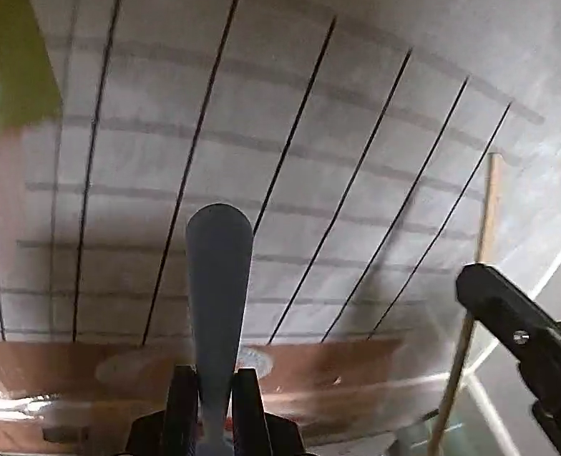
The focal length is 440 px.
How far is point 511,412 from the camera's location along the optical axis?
36.8 cm

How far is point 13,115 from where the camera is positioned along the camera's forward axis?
138mm

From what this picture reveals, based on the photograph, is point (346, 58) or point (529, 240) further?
point (529, 240)

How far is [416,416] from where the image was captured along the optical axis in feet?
1.302

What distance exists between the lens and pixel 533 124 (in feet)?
0.764

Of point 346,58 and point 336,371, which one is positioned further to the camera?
point 336,371

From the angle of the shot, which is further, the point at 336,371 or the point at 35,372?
the point at 336,371

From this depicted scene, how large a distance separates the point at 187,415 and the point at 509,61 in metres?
0.222

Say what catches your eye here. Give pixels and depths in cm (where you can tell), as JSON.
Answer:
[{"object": "grey-blue flat-handled utensil", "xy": [219, 275]}, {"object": "blurred printed wall poster", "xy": [282, 124], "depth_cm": 18.2}]

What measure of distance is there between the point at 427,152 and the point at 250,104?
0.329 ft

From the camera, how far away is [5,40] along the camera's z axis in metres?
0.120

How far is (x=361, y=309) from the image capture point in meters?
0.281

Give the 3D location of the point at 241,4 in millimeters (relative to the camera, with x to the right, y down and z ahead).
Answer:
(-11, -81, 145)

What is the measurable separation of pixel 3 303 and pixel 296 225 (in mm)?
153

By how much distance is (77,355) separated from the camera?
222 millimetres

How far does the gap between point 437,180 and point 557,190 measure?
13.2 cm

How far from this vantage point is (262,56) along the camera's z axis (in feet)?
0.526

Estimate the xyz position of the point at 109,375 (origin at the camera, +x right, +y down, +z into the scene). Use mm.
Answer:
(-102, 89, 241)
